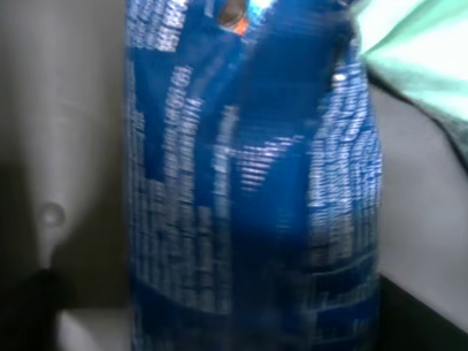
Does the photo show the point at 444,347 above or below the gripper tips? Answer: below
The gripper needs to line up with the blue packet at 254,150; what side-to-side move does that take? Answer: right by 1.0 centimeters
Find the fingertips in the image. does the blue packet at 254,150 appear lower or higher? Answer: higher
